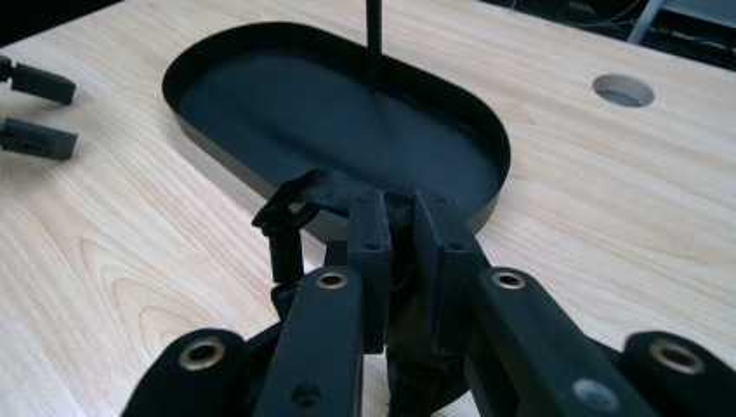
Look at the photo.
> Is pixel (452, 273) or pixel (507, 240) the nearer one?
Pixel (452, 273).
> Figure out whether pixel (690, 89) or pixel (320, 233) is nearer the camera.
Pixel (320, 233).
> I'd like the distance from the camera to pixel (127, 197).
26.7 centimetres.
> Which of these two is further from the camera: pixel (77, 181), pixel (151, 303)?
Pixel (77, 181).
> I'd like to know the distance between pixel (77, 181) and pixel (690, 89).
50.5 centimetres.
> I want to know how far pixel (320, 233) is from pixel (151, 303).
10.4 centimetres.
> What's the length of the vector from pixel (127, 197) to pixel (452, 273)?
26.8 centimetres.
